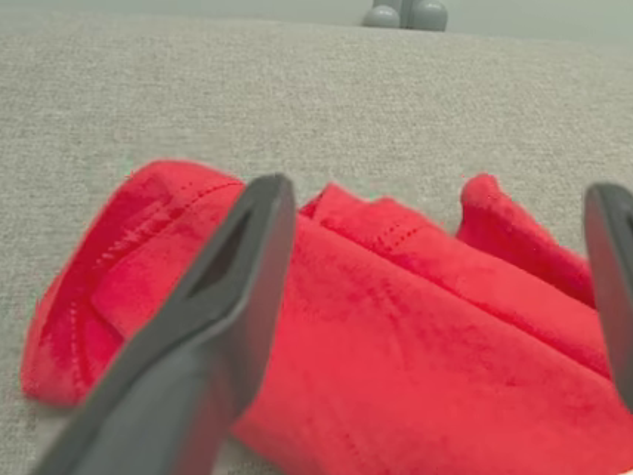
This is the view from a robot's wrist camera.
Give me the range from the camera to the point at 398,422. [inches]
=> The depth is 6.8 in.
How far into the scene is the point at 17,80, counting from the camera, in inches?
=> Maybe 12.7 in.
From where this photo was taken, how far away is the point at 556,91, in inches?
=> 14.6 in, roughly.
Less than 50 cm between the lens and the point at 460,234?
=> Yep.
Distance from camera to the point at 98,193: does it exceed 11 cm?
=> Yep.
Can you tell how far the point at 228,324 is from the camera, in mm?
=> The camera is 81 mm from the point at 228,324.
